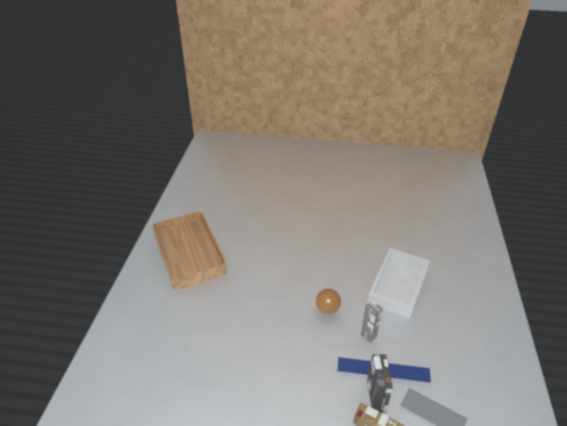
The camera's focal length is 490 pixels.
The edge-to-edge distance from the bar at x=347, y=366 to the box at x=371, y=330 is 3.3 centimeters.
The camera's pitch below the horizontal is 40°.
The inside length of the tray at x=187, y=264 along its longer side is 14.6 centimeters.
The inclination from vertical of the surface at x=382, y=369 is 90°.
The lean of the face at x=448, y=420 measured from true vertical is 90°.
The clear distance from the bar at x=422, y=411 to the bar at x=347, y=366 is 1.6 centimeters.
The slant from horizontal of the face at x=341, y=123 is 90°.
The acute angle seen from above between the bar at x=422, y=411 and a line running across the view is 33°.
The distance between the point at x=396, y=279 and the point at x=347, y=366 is 19.1 centimeters.
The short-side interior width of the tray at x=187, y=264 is 8.9 centimeters.
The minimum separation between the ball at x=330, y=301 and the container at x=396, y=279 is 4.6 centimeters.
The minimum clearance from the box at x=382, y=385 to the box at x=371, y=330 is 6.0 centimeters.
